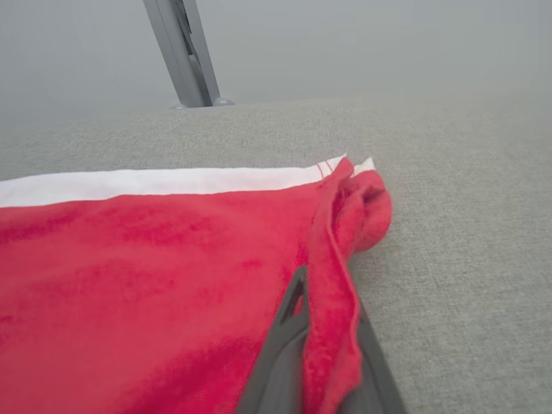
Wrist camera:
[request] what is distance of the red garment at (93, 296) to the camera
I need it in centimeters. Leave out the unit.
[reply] 13.7
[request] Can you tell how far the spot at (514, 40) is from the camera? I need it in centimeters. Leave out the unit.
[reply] 49.2
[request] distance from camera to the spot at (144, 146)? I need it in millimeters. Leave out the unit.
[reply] 247
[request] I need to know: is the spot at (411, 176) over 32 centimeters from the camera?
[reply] nope
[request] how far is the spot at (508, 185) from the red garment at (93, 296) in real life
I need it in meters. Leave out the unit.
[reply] 0.214
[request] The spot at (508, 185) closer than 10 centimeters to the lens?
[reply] nope
